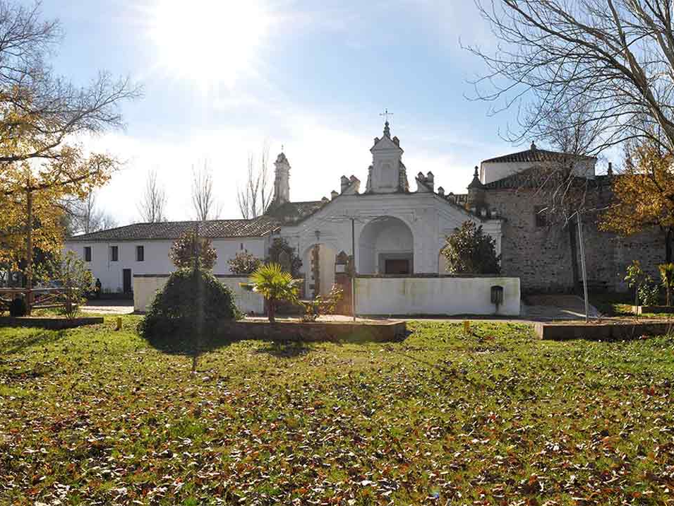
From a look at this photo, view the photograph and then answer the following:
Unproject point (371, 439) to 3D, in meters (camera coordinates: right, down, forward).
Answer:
(0.36, 1.97, 6.30)

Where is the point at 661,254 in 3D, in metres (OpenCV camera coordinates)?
(17.18, 0.09, 32.10)

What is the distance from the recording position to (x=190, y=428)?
661 cm

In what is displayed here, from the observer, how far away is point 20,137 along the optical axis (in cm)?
1894

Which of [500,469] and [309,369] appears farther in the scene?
[309,369]

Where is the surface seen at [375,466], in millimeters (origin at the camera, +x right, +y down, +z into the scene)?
(351, 1971, 5523)

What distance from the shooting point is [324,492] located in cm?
494

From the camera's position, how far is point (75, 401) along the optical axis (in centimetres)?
795

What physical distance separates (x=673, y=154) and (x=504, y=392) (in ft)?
24.6

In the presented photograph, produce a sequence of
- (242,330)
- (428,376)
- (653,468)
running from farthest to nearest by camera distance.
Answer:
(242,330), (428,376), (653,468)

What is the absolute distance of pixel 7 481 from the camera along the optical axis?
4966 mm

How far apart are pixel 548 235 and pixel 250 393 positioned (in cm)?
2781

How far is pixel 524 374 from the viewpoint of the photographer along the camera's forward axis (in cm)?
970

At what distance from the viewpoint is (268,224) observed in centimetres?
3855

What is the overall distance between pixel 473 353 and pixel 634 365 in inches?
122

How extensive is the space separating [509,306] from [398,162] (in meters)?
12.6

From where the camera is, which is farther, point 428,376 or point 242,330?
point 242,330

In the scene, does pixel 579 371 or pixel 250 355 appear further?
pixel 250 355

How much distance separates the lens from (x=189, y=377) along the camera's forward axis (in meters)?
9.88

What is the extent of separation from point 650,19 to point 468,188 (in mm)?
23576

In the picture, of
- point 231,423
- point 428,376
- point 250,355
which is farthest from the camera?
point 250,355

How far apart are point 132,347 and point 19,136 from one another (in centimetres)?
985

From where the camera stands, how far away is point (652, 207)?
88.6 ft
